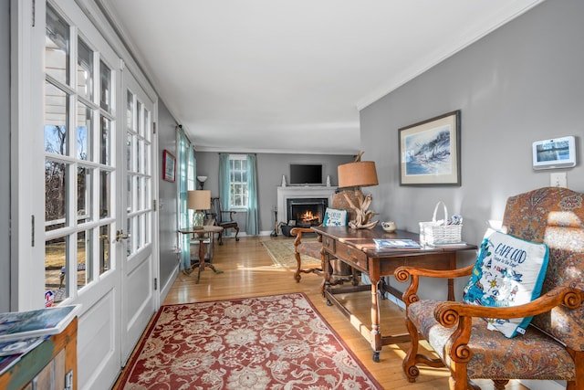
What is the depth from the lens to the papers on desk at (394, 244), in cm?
202.9
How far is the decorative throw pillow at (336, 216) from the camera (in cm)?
360.2
